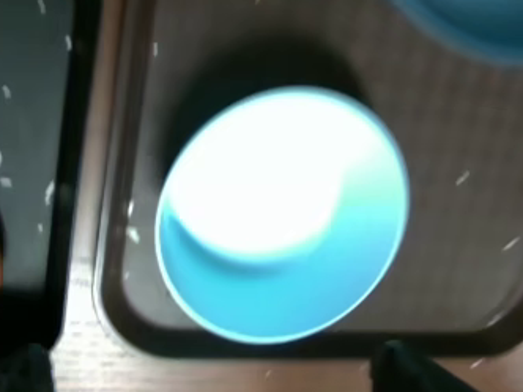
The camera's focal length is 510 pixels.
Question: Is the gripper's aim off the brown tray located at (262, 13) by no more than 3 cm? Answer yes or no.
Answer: no

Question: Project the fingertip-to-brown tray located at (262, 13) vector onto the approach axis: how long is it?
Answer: Approximately 18.9 cm.

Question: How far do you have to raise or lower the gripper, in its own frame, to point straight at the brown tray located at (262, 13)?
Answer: 3.9 cm up.

